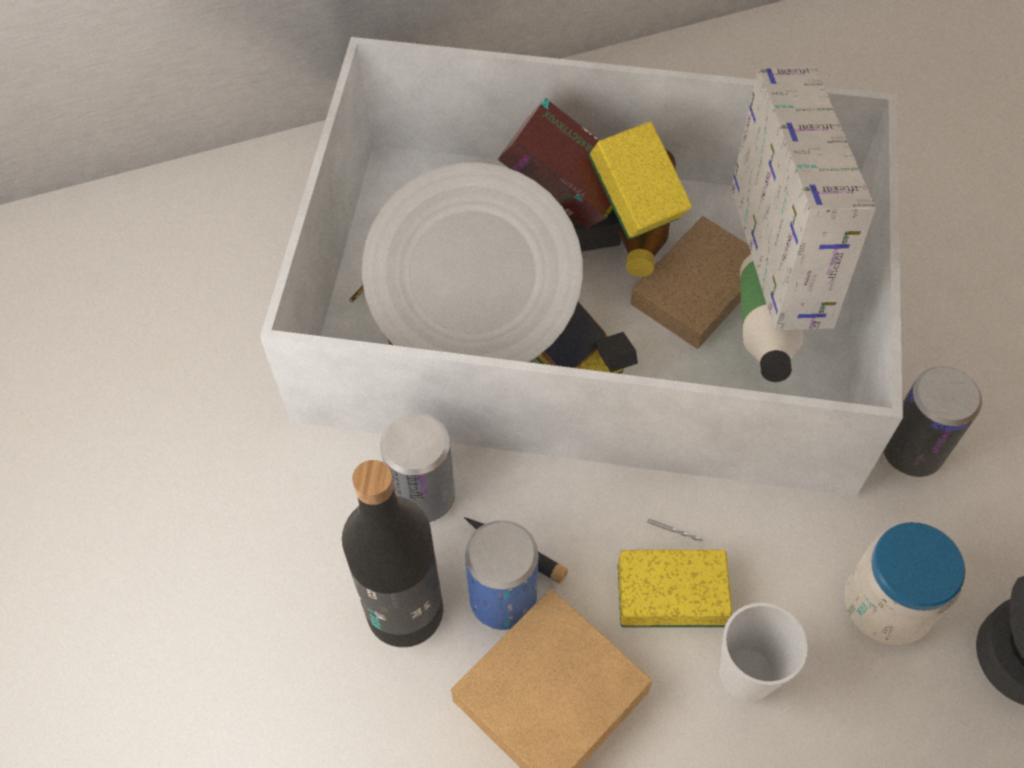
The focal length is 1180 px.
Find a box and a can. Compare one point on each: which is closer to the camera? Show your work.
Box: pixel (694, 283), depth ≈ 130.9 cm
Can: pixel (933, 420), depth ≈ 112.7 cm
Compare the depths: 112.7 < 130.9
Closer to the camera: can
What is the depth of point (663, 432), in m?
1.160
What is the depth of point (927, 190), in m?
1.418
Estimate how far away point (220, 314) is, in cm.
133.3
